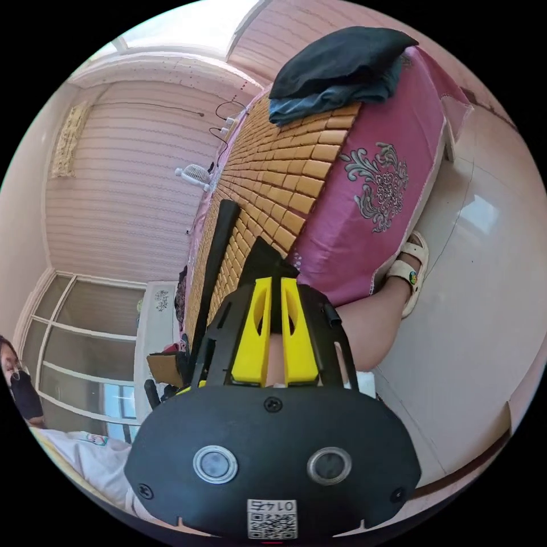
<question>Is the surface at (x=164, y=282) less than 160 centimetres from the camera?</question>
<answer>no</answer>
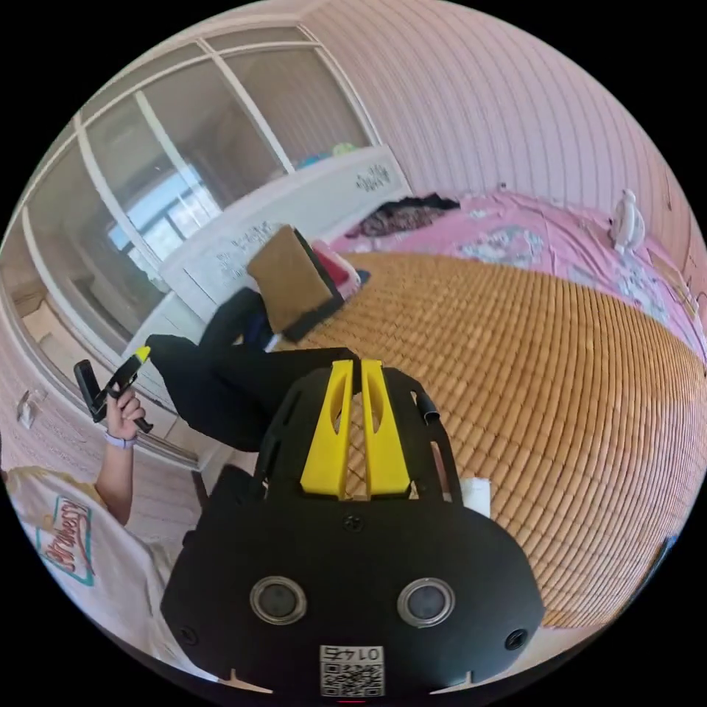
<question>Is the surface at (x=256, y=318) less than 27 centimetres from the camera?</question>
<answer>no</answer>
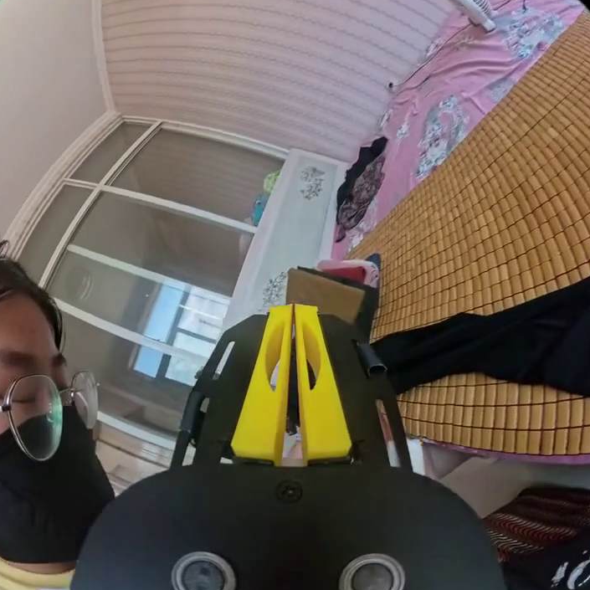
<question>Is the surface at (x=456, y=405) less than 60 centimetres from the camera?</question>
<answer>yes</answer>
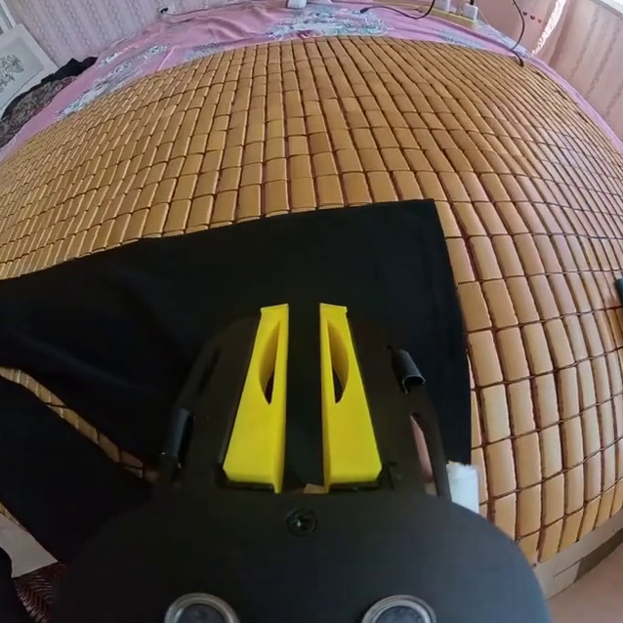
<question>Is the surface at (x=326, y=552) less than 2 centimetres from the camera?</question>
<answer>no</answer>
